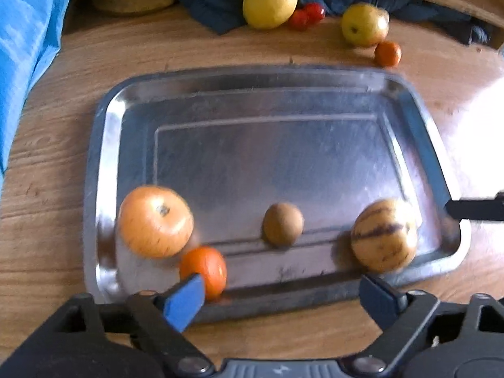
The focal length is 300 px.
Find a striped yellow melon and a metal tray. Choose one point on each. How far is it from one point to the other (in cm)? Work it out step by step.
Striped yellow melon: at (384, 236), depth ≈ 17.5 cm
Metal tray: at (263, 87), depth ≈ 25.2 cm
Offset across the image ≈ 14.7 cm
Depth offset = 25.2 - 17.5 = 7.7 cm
Distance = √(offset across the image² + depth offset²) = √(14.7² + 7.7²) = 16.6 cm
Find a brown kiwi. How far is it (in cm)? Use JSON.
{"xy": [282, 224], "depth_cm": 19.0}
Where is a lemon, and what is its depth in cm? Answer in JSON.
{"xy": [270, 2], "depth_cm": 24.8}
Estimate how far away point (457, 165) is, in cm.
26.0
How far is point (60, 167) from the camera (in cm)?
19.9
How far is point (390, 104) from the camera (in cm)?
27.3
